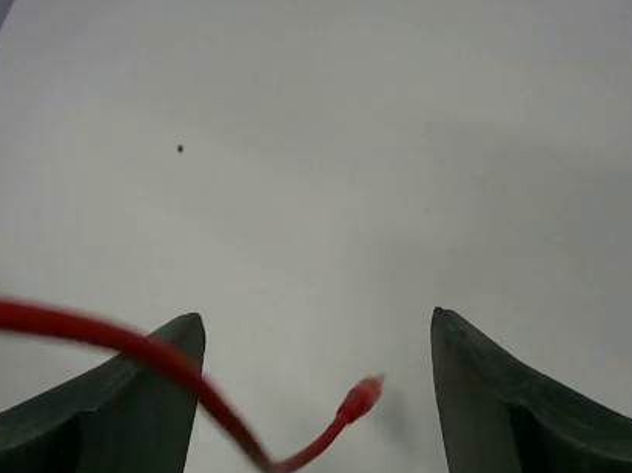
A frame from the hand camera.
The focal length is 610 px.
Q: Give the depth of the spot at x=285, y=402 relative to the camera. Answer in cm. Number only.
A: 22.0
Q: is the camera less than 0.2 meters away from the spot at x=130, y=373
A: Yes.
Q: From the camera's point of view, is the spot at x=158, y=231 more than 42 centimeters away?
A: No.
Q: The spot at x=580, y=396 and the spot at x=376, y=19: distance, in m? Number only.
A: 0.198
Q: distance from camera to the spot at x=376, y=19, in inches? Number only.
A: 9.9
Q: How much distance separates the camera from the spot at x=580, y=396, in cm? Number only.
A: 9.1
